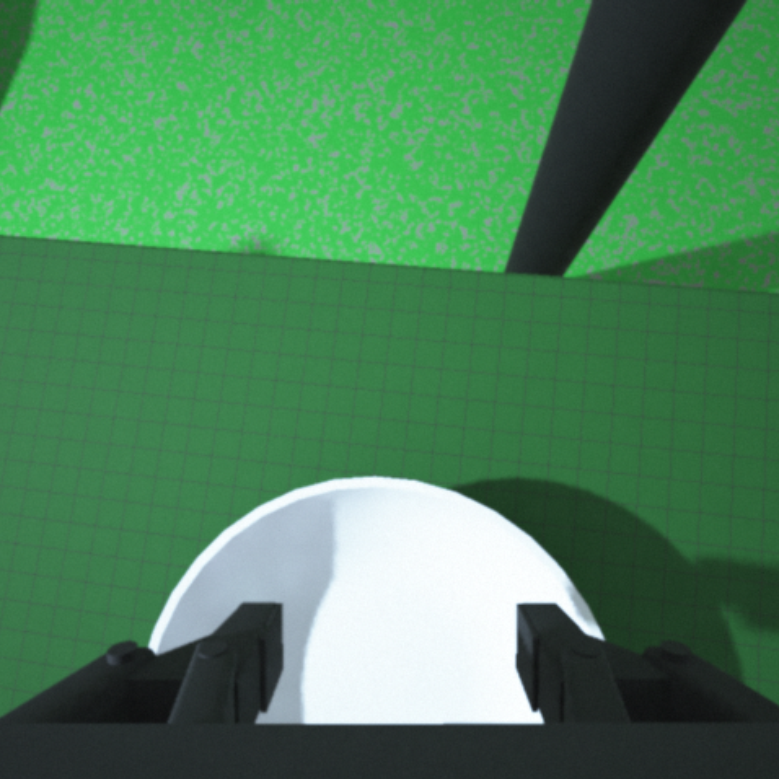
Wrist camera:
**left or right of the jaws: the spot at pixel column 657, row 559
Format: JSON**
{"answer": "right"}

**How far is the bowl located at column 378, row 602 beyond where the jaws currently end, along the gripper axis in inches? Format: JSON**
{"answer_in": 3.3}

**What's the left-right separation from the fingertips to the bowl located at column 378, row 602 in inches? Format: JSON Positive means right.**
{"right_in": -0.3}

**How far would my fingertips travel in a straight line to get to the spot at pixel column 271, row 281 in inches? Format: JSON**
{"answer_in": 6.2}

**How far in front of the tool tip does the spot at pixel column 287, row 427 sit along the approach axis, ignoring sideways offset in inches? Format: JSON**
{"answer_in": 4.0}

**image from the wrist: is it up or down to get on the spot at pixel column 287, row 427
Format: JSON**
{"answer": "up"}

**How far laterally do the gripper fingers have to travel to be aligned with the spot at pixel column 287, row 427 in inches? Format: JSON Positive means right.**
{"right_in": -1.8}

